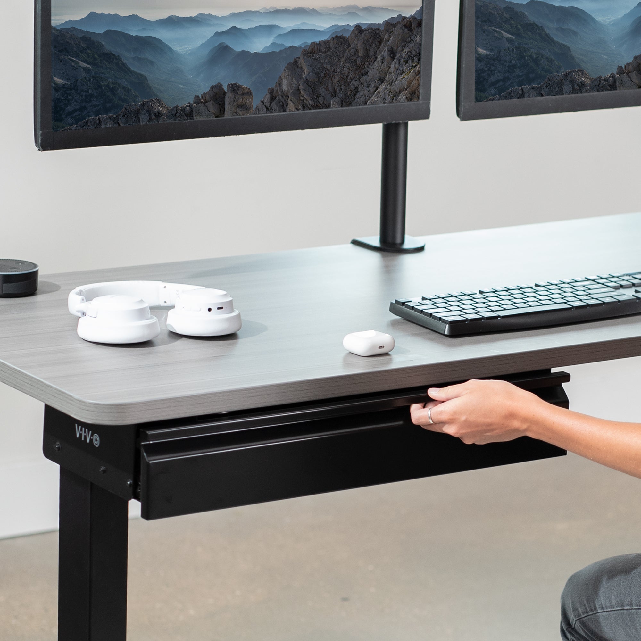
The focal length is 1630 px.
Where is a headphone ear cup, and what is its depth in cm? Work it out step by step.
Pixel: (118, 321)
Edge pixels: (78, 320), (157, 321)
Size in the image = √((157 - 78)² + (321 - 320)²) = 79 px
Real size ≈ 9.5 cm
Depth = focal length × real size / size in the image = 1630 × 9.5 / 79 = 196.0 cm
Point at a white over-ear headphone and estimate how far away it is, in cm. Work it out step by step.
Pixel: (135, 315)
Edge pixels: (70, 310), (239, 311)
Size in the image = √((239 - 70)² + (311 - 310)²) = 169 px
Real size ≈ 20.6 cm
Depth = focal length × real size / size in the image = 1630 × 20.6 / 169 = 198.7 cm
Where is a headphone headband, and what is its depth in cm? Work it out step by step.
Pixel: (129, 288)
Edge pixels: (69, 296), (202, 288)
Size in the image = √((202 - 69)² + (296 - 288)²) = 133 px
Real size ≈ 17.5 cm
Depth = focal length × real size / size in the image = 1630 × 17.5 / 133 = 214.5 cm
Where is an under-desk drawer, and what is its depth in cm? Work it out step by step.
Pixel: (312, 451)
Edge pixels: (143, 473), (566, 406)
Size in the image = √((566 - 143)² + (473 - 406)²) = 428 px
Real size ≈ 49.9 cm
Depth = focal length × real size / size in the image = 1630 × 49.9 / 428 = 190.0 cm
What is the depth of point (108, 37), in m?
2.127
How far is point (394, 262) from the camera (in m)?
2.470
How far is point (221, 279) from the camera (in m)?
2.333
